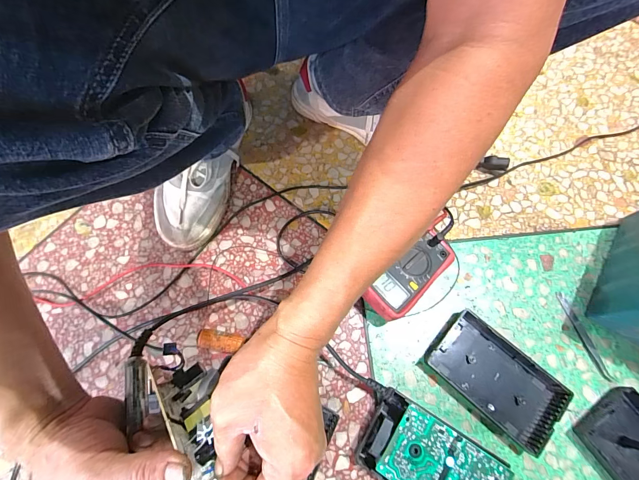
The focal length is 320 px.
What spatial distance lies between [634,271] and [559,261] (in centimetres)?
7.9

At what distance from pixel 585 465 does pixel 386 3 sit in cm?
54.4

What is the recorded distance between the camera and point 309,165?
49.6 centimetres

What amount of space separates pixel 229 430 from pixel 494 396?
0.340m

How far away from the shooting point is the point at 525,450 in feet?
1.196

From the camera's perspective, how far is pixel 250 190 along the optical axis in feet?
1.583

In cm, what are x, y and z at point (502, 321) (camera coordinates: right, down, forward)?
(24.5, 10.9, 42.5)

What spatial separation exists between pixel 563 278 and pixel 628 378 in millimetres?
139

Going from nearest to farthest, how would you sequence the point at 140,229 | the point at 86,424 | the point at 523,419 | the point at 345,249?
the point at 345,249
the point at 86,424
the point at 523,419
the point at 140,229

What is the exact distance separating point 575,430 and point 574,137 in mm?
431

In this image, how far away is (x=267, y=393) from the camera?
0.204 metres

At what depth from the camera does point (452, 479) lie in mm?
332

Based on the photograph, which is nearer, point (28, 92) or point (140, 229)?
point (28, 92)

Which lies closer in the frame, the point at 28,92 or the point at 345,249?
the point at 28,92

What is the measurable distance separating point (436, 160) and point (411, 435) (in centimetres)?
30.0

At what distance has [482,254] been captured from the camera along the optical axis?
1.484 feet

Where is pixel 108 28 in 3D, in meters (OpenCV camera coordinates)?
(-0.096, -0.096, 0.144)

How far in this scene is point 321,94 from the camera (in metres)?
0.454

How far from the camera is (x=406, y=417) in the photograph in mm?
349

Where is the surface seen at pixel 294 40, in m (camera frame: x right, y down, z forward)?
(-0.028, -0.219, 0.349)

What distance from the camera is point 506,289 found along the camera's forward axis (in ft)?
1.436

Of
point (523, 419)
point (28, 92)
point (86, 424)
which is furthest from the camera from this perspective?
point (523, 419)

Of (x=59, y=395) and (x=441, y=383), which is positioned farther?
(x=441, y=383)
